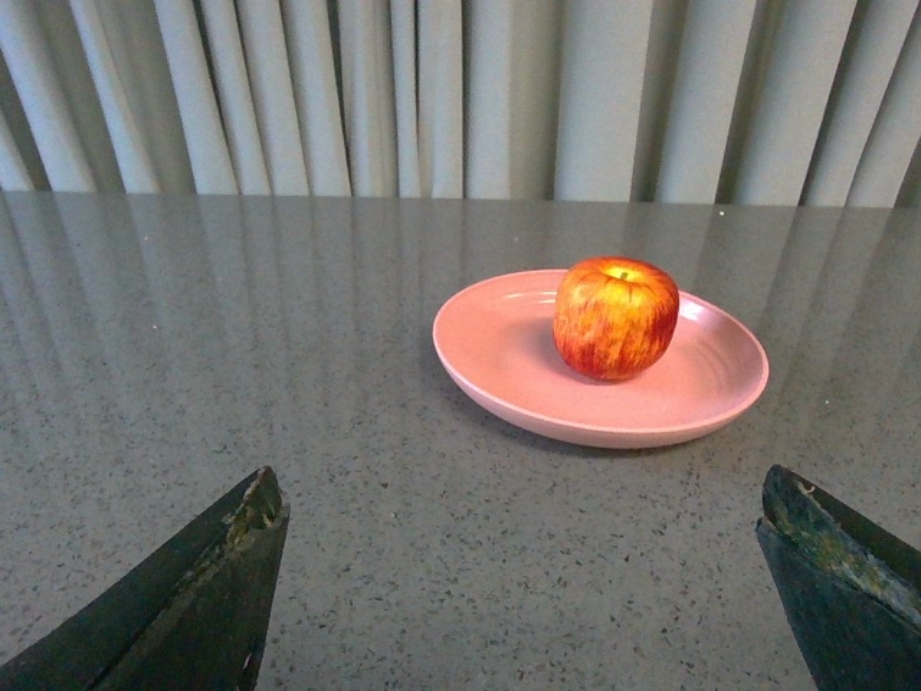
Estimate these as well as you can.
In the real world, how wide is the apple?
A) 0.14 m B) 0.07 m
B)

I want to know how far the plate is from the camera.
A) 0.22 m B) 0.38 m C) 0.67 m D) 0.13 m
B)

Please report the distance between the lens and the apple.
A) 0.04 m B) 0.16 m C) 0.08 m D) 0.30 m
D)

